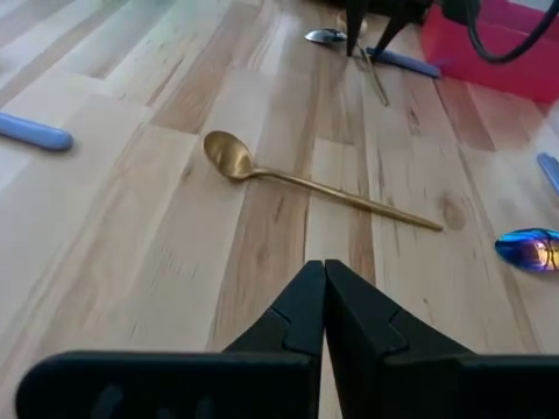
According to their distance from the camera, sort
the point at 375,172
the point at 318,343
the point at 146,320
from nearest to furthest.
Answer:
1. the point at 318,343
2. the point at 146,320
3. the point at 375,172

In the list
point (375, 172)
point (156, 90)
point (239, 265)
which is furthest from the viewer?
point (156, 90)

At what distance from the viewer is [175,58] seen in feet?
1.177

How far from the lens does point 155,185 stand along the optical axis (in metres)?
0.244

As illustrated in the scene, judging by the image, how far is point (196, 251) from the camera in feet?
0.707

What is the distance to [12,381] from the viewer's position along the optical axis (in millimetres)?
156

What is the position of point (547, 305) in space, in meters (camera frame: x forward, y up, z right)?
(0.233, -0.062, 0.172)

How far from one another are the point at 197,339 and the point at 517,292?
7.92 inches

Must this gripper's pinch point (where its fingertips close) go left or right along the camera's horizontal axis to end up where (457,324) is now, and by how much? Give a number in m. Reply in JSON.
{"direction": "right", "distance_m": 0.089}

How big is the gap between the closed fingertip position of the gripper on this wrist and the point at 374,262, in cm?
13.3

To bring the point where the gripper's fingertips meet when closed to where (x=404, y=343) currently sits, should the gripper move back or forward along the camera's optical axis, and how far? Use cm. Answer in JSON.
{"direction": "back", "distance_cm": 4.9}

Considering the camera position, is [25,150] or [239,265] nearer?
[239,265]

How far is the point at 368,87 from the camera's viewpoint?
1.283 feet

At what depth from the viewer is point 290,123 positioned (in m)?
0.319

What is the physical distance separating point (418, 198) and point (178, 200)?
17.5cm

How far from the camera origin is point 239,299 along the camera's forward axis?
0.199 meters

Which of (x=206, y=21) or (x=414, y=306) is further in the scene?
(x=206, y=21)

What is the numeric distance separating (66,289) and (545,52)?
1.659ft

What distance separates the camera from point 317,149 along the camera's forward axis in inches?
11.88

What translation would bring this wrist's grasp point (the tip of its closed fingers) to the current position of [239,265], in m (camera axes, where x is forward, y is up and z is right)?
(0.105, -0.012, -0.036)

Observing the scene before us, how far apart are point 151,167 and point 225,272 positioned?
0.096 meters

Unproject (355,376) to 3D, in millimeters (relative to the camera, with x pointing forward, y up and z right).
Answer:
(72, -32, 15)

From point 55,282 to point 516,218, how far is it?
31.4 cm

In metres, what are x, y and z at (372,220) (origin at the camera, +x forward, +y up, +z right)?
(0.258, -0.008, 0.064)

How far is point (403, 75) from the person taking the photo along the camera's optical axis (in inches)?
16.92

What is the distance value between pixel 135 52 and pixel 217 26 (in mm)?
114

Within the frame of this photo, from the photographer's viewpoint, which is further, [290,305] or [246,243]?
[246,243]
